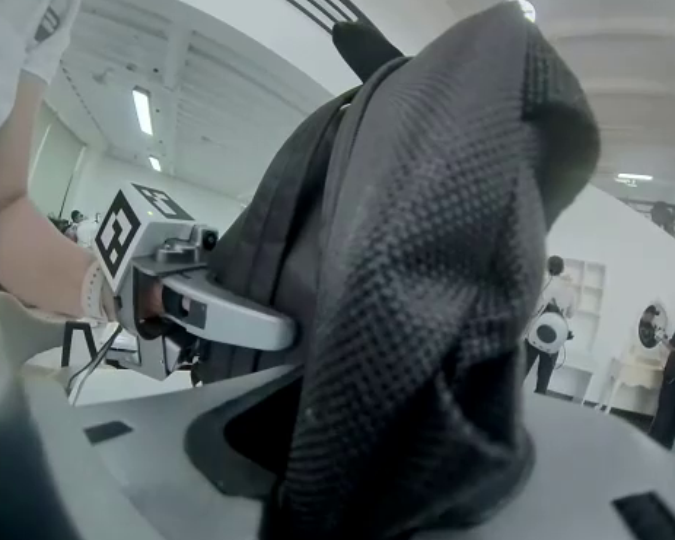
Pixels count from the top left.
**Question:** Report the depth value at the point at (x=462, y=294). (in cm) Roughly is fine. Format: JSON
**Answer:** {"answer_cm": 6}

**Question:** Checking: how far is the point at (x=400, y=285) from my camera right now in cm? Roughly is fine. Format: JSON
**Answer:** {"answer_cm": 6}

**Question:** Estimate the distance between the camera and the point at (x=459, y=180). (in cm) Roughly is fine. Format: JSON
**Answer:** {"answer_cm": 5}

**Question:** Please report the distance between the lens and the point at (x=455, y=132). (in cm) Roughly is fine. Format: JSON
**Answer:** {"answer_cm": 5}

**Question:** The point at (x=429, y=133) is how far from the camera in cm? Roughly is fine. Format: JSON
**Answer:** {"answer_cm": 6}

